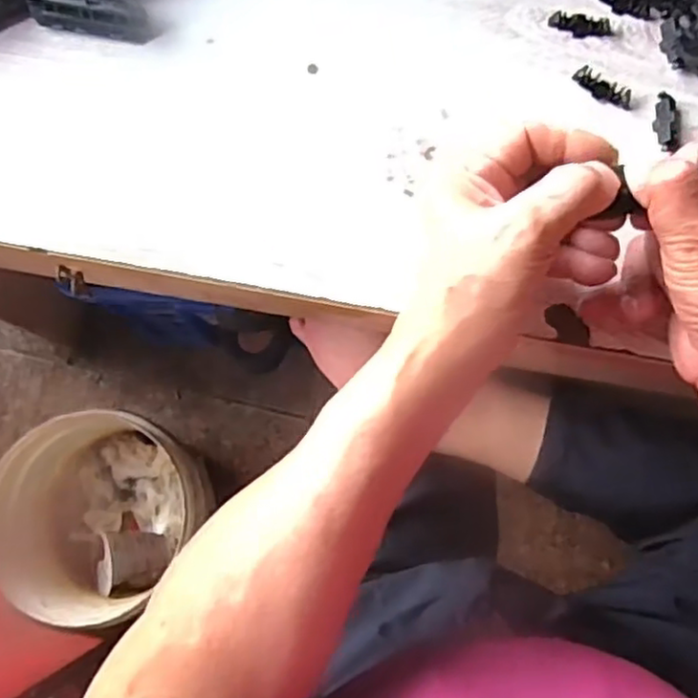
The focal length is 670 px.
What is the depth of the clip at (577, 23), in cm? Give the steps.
Edges: (547, 21), (614, 30)
Physical size ≈ 4.0 cm
Size in the image = √((614 - 547)² + (30 - 21)²) = 68 px
Depth = focal length × physical size / size in the image = 670 × 4.0 / 68 = 39.4 cm
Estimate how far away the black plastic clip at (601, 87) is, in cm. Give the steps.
Edges: (573, 73), (631, 106)
Physical size ≈ 3.9 cm
Size in the image = √((631 - 573)² + (106 - 73)²) = 67 px
Depth = focal length × physical size / size in the image = 670 × 3.9 / 67 = 39.0 cm
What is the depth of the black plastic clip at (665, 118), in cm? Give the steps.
Edges: (666, 92), (666, 152)
Physical size ≈ 3.4 cm
Size in the image = 152 - 92 = 60 px
Depth = focal length × physical size / size in the image = 670 × 3.4 / 60 = 38.0 cm
